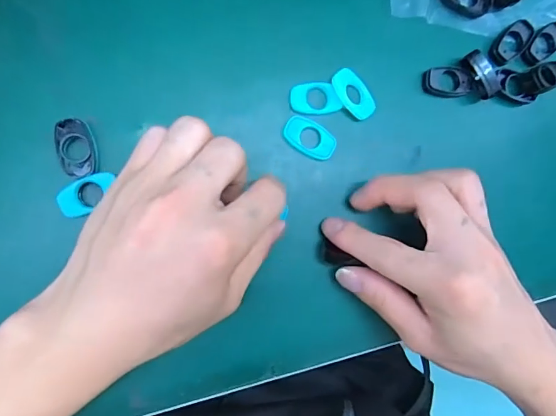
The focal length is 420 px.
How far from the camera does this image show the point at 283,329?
0.836 feet

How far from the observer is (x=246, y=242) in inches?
7.26

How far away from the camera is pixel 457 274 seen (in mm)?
203

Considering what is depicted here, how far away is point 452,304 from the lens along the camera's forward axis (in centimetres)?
20.5

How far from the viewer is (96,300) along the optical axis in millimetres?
174

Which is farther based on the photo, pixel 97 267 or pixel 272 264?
pixel 272 264

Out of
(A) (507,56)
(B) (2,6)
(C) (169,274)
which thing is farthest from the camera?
(A) (507,56)

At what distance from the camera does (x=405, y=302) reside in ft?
0.740

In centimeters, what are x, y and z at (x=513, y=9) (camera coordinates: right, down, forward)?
(15.8, -13.3, 27.9)

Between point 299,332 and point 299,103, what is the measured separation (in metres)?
0.141

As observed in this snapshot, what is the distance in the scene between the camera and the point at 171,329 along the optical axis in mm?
181

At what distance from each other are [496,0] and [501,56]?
35mm

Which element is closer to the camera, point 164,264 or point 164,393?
point 164,264

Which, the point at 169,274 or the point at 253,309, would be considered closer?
the point at 169,274

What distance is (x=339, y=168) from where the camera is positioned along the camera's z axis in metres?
0.259

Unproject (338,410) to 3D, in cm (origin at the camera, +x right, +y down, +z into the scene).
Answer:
(4.5, 15.0, 30.7)

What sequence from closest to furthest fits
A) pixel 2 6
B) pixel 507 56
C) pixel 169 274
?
pixel 169 274 → pixel 2 6 → pixel 507 56

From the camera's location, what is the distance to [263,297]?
25.7 cm

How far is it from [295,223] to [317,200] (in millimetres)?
20

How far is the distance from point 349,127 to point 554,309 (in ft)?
1.351

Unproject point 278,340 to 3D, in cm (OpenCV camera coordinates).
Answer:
(0.1, 8.1, 25.4)

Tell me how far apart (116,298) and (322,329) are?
0.439ft

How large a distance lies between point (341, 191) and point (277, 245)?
2.06 inches
